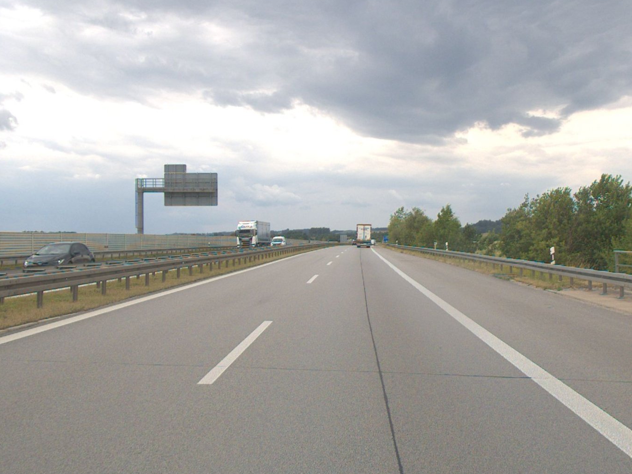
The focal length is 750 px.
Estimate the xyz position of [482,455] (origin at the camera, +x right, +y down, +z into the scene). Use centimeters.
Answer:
(118, 147, 525)

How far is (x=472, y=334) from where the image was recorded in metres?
12.0

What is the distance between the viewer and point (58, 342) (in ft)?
35.8

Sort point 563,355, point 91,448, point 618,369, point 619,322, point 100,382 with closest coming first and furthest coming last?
point 91,448
point 100,382
point 618,369
point 563,355
point 619,322

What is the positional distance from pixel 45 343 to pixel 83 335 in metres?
0.92

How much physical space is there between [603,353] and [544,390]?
9.96 ft

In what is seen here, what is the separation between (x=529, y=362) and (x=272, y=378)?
336cm

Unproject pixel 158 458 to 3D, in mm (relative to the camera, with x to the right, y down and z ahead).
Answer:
(-1086, 1466, 5309)

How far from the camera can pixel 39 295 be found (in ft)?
51.1

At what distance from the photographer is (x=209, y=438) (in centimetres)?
574

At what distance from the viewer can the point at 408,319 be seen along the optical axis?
1420 centimetres

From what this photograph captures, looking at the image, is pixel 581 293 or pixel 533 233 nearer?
pixel 581 293

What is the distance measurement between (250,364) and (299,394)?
1.81 metres

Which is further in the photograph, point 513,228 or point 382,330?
point 513,228

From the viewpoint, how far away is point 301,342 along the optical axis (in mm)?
10934

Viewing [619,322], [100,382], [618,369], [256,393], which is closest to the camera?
[256,393]

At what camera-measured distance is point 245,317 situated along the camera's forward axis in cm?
1426

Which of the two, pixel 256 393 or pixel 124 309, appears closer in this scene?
pixel 256 393

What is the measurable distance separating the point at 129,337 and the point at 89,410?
4.81m

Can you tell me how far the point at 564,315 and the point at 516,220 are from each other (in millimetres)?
29522

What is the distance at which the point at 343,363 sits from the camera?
9.15m

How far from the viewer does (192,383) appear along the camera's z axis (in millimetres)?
7862

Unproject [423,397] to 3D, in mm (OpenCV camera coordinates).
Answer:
(1035, 1473, 7178)
